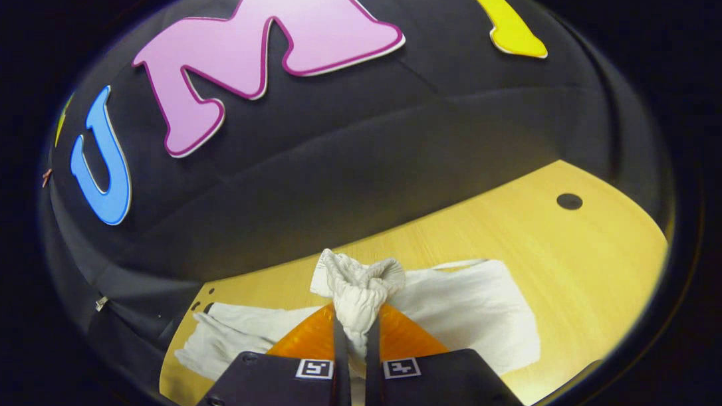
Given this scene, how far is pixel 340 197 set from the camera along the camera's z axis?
47.7 centimetres

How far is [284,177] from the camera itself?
426mm

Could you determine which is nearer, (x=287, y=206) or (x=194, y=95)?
(x=194, y=95)

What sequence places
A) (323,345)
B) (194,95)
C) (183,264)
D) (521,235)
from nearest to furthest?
(323,345)
(194,95)
(521,235)
(183,264)

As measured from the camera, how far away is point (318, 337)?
8.8cm

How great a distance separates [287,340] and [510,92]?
61.5 cm

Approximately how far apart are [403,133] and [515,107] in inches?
12.79

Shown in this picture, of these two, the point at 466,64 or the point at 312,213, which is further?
the point at 312,213

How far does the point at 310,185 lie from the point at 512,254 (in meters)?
0.467

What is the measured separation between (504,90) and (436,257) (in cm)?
47.7

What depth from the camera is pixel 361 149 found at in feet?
1.351

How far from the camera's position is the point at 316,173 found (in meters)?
0.432

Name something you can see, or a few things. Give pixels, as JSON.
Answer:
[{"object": "legs", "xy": [227, 337]}, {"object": "trousers", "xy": [473, 311]}, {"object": "gathered waist", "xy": [360, 289]}]

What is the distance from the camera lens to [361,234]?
559 millimetres

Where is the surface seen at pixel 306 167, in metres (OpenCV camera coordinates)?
(-0.112, -0.082, 0.420)

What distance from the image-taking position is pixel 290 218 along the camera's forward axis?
495 millimetres

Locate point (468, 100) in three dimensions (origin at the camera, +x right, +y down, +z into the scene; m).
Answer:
(0.230, -0.252, 0.363)

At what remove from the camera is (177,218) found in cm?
45.5
